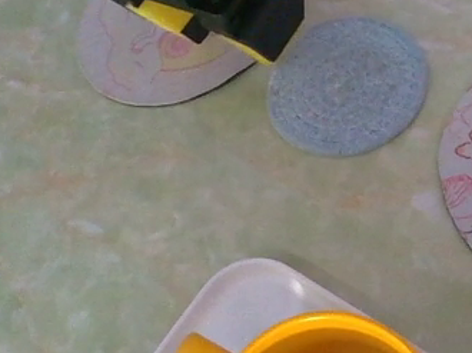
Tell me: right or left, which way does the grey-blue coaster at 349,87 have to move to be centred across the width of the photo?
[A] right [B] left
[B] left
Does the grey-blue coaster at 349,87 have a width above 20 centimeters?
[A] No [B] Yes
[A] No
